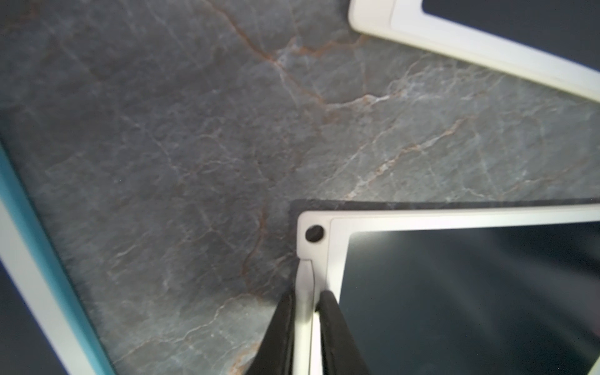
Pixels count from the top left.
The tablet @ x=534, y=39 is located 13.1 centimetres from the end effector's fingertips.
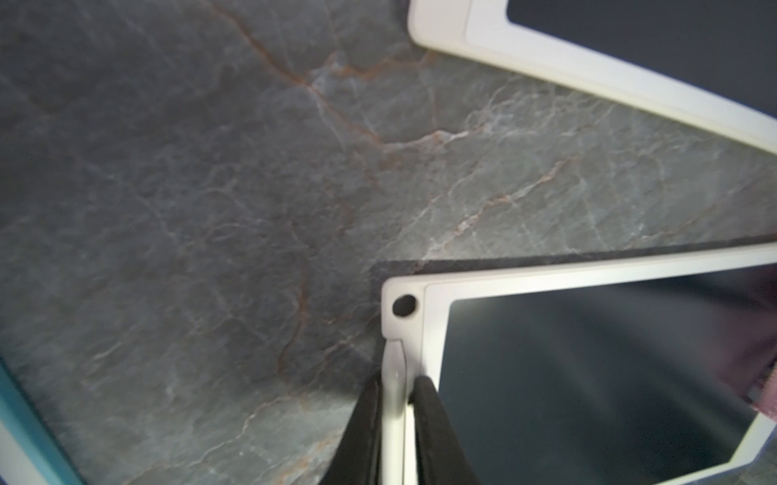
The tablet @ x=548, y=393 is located 6.5 centimetres from the end effector's fingertips.
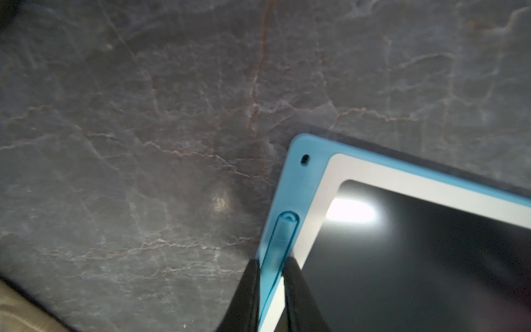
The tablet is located 6.8 centimetres from the end effector's fingertips.
